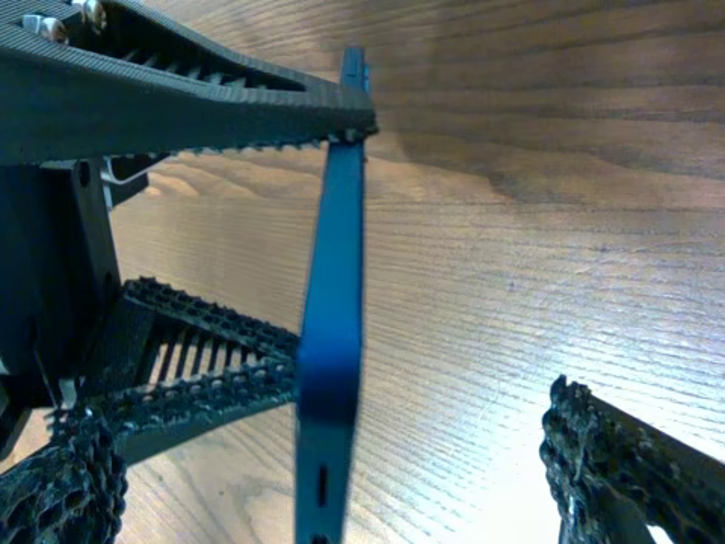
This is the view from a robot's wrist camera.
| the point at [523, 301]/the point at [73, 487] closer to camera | The point at [73, 487]. |
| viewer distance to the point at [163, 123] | 8 centimetres. |
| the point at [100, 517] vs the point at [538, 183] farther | The point at [538, 183]. |
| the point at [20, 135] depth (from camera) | 7 centimetres. |
